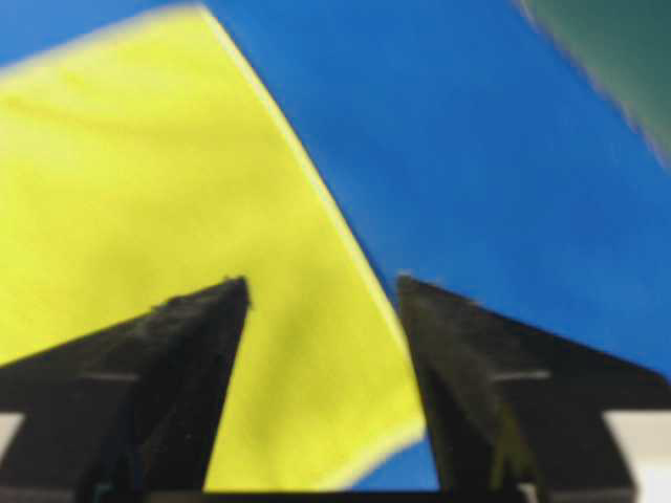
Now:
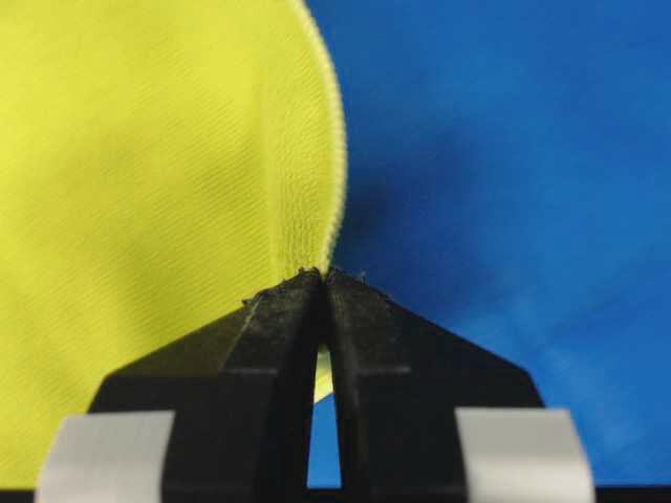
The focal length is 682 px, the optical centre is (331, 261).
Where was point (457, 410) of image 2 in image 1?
on the gripper
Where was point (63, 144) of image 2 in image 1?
[144, 287]
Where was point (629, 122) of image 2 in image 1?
[559, 283]
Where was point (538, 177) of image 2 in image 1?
hidden
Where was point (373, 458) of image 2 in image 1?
on the gripper
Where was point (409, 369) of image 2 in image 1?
on the gripper
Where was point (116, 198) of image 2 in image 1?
hidden
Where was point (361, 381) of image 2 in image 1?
on the gripper
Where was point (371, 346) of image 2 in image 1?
on the gripper
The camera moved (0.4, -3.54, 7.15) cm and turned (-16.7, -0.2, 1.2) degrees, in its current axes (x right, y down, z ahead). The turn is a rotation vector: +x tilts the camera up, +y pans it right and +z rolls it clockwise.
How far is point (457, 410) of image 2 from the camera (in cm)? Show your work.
In image 1: it moves with the camera, so can't triangulate
Depth ≈ 7.8 cm
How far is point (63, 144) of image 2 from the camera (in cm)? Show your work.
In image 1: (144, 287)
Lens distortion: small
Corrected for the turn = (144, 287) rotated by (16.7, 0.2, -1.2) degrees = (139, 89)
Parallax in x = 139 - 63 = 76 px
Pixels from centre = 139 - 331 = -192 px
Depth = (focal length * move right - pixels from centre * move ahead) / parallax = (682 * 0.4 - (-192) * 7.15) / 76 = (272.8 - (-1372.8)) / 76 = 1645.6 / 76 = 21.7 cm
